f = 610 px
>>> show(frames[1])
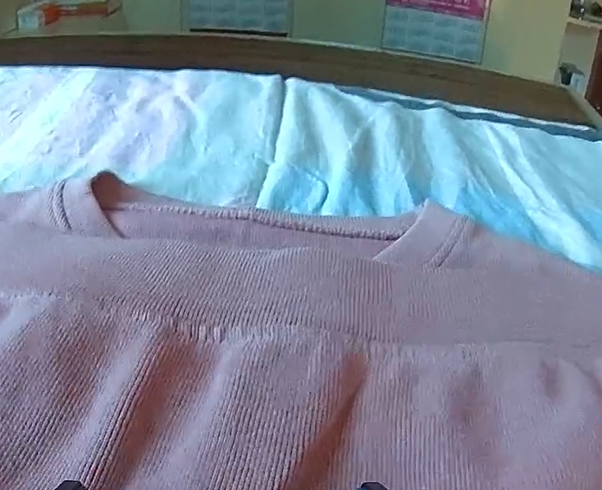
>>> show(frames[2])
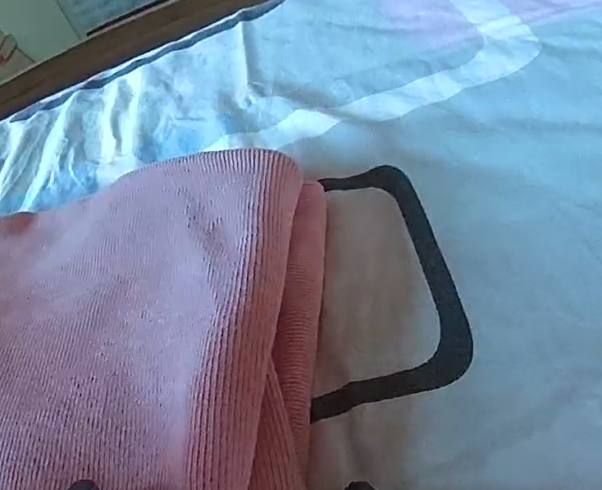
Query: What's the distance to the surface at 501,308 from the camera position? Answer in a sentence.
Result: The distance from the camera to the surface at 501,308 is 18 centimeters.
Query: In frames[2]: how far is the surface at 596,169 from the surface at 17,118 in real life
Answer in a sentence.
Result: As the crow flies, the surface at 17,118 to the surface at 596,169 is 43 centimeters.
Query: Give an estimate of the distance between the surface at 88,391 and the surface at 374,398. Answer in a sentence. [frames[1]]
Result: The real-world distance between the surface at 88,391 and the surface at 374,398 is approximately 9 centimeters.
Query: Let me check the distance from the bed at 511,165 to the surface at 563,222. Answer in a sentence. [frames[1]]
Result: The surface at 563,222 lies at a distance from the bed at 511,165 of about 7 centimeters.
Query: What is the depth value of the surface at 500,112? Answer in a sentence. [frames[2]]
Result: The distance from the camera to the surface at 500,112 is 25 centimeters.
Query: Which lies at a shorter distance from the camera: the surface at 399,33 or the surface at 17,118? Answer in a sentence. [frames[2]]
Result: Of the two, the surface at 399,33 and the surface at 17,118, the one nearest the camera is the surface at 399,33.
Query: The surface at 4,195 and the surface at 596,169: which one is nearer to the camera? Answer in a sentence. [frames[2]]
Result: Between the surface at 4,195 and the surface at 596,169, the one closer to the camera is the surface at 596,169.
